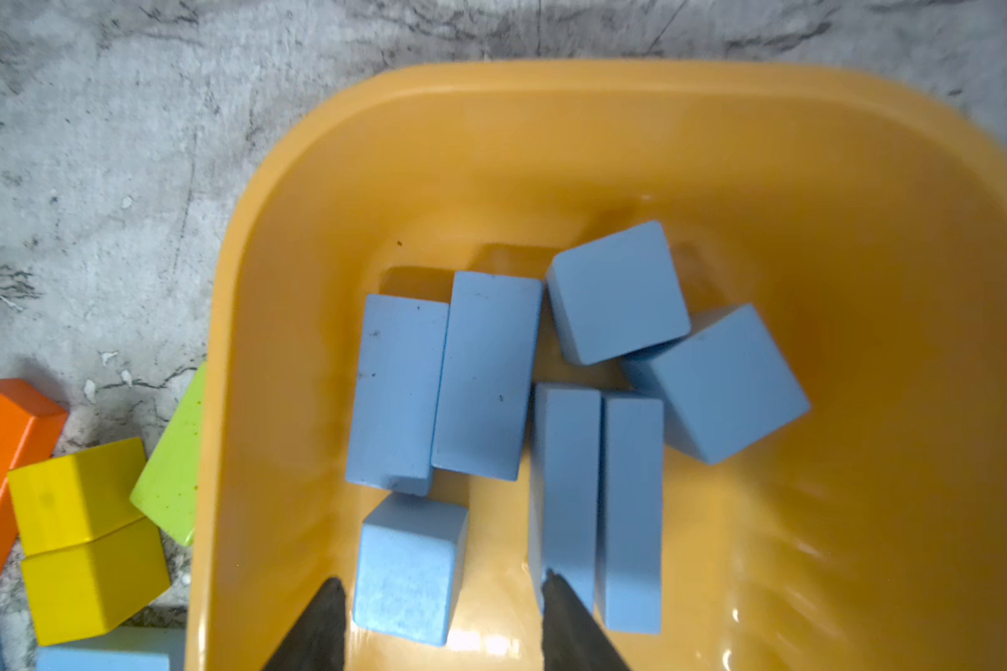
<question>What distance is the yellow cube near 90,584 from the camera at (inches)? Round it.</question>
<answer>about 6 in</answer>
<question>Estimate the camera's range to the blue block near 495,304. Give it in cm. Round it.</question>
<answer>about 13 cm</answer>
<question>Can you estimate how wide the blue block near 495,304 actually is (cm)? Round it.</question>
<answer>about 3 cm</answer>
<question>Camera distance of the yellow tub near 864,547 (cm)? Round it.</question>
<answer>about 10 cm</answer>
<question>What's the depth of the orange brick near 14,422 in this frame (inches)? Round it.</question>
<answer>about 7 in</answer>
